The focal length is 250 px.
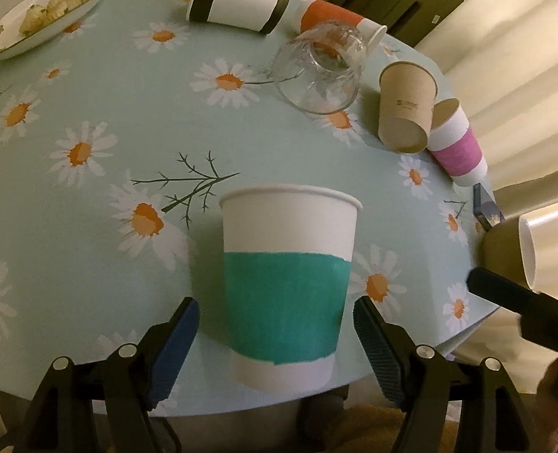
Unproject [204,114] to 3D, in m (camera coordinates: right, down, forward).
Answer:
(-0.056, -0.086, 0.176)

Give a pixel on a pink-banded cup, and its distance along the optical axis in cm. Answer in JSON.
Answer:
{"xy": [456, 145], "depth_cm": 21.9}

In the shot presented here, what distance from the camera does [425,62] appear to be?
1.219 feet

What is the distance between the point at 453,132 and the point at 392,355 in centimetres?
24.7

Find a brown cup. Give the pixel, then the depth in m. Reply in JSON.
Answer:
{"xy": [405, 108], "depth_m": 0.196}

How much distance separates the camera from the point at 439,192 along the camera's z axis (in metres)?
0.255

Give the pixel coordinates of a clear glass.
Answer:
(320, 70)

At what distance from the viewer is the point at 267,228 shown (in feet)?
0.332

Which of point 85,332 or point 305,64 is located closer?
point 85,332

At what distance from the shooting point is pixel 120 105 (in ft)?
0.503

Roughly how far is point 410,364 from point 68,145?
234 mm

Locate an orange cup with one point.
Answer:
[335, 15]

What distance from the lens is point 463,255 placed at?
247 millimetres

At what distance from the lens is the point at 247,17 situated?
19.0 centimetres

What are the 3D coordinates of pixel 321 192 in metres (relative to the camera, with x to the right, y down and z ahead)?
(0.017, -0.014, 0.103)

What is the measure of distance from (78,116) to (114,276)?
0.130m

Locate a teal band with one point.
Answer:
(285, 285)

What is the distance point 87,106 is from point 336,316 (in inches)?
8.96

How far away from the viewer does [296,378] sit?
4.01 inches

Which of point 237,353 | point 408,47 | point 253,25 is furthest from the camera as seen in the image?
point 408,47

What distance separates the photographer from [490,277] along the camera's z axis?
125mm

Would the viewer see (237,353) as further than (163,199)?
No
